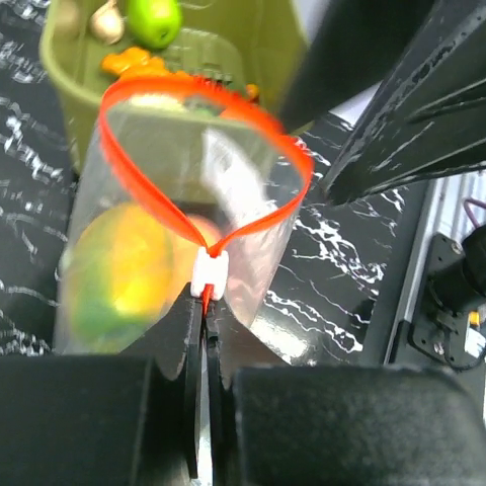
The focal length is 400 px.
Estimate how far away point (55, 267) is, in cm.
42.4
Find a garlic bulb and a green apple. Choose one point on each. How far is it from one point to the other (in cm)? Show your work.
Garlic bulb: pixel (106, 22), depth ≈ 55.9 cm
Green apple: pixel (154, 20), depth ≈ 55.1 cm
Gap across the image ≈ 6.9 cm
Depth gap = 55.9 − 55.1 = 0.8 cm
Straight-line distance = √(gap across the image² + depth gap²) = √(6.9² + 0.8²) = 6.9 cm
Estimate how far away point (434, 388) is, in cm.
3.4
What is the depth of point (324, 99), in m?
0.17
